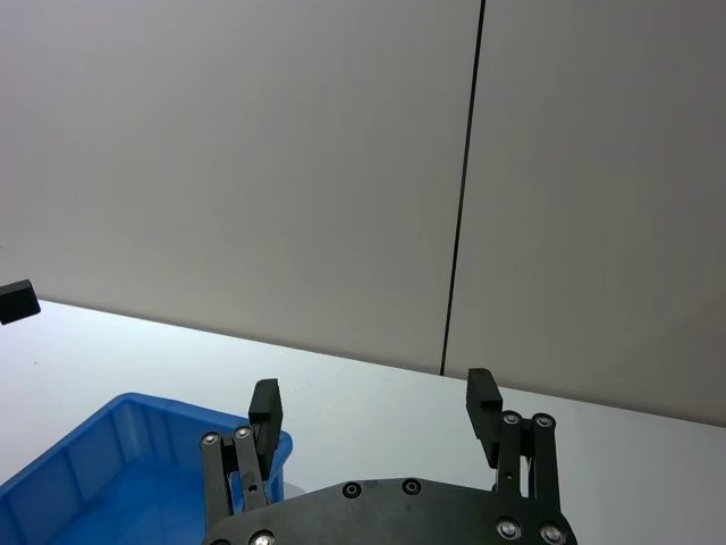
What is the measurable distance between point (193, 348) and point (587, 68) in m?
0.565

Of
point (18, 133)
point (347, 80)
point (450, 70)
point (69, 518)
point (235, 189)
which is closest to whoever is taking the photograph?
point (69, 518)

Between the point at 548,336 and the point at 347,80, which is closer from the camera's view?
the point at 347,80

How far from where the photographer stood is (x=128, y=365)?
1.878 feet

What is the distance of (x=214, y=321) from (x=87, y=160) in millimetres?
281

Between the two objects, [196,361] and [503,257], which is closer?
[503,257]

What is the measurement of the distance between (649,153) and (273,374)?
0.476 metres

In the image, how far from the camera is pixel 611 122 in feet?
1.380

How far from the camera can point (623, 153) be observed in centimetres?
42.7

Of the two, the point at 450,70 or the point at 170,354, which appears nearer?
the point at 450,70

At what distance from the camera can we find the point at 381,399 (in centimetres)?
52.5

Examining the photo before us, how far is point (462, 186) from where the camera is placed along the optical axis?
0.486 metres

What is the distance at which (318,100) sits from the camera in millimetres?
493

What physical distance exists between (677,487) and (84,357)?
2.251 feet

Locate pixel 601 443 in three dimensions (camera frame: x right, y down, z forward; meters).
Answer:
(0.250, 0.177, 0.460)

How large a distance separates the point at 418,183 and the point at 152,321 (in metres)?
0.452

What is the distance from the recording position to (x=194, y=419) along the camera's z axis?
388 millimetres

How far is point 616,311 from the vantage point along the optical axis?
19.12 inches

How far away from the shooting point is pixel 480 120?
454mm

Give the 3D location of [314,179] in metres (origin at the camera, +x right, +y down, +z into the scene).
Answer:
(-0.054, -0.110, 0.529)

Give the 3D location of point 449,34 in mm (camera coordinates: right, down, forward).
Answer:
(87, -233, 434)

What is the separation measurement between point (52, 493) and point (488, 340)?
0.450 meters

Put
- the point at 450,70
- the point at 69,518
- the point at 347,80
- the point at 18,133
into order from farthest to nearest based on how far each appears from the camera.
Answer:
the point at 18,133 → the point at 347,80 → the point at 450,70 → the point at 69,518
